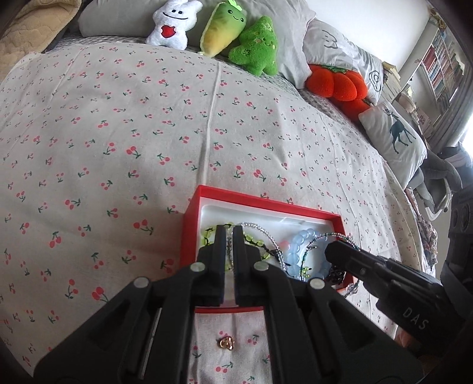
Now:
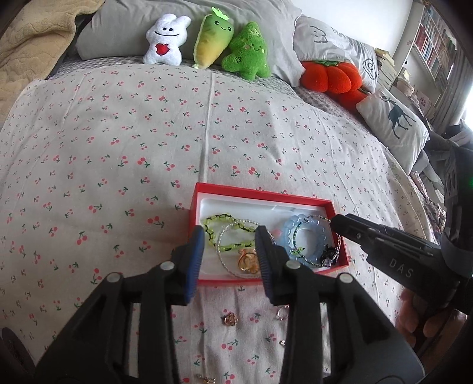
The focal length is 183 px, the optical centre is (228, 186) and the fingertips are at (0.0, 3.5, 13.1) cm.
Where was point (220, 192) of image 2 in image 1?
[225, 197]
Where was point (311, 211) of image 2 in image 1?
[319, 225]
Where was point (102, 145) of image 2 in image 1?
[88, 128]
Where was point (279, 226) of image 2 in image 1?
[287, 241]
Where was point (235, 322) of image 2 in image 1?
[231, 345]
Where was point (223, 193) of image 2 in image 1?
[229, 198]
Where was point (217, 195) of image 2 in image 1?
[220, 201]
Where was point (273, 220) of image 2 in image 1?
[280, 234]
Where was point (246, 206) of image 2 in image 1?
[254, 216]
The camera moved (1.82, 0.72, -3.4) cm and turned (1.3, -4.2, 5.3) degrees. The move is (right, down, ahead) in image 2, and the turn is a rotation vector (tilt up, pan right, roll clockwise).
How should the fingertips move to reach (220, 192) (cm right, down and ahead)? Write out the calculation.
Match in image 1: (225, 197)
Lens distortion: small
Without the rotation = (225, 197) rotated by (-1.3, 4.2, -5.3) degrees = (240, 201)
Shift in x = 240 - 220 = 20 px
Pixels from centre = 240 - 228 = 12 px
Depth = (focal length × move right - pixels from centre × move ahead) / shift = (183 × 1.82 - 12 × (-3.4)) / 20 = (333.06 - (-40.8)) / 20 = 373.86 / 20 = 18.7 cm
Right of the camera = (x - centre x) × depth / focal length = (220 - 228) × 18.7 / 183 = -0.8 cm
Down from the camera = (y - centre y) × depth / focal length = (192 - 186) × 18.7 / 183 = 0.6 cm
Offset = (right, down, depth) - fingertips = (-0.8, 0.6, 18.7) - (0.0, 3.5, 13.1) = (-0.8, -2.9, 5.6) cm
Between the fingers? no
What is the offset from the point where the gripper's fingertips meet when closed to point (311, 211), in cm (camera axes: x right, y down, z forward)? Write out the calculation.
Match in image 1: (319, 225)
Lens distortion: too large to triangulate
Depth by eye ≈ 21.5 cm
Right of the camera ≈ 10.6 cm
Down from the camera ≈ 3.3 cm
Offset = (right, down, depth) - fingertips = (10.6, 3.3, 21.5) - (0.0, 3.5, 13.1) = (10.6, -0.2, 8.4) cm
Between the fingers? no
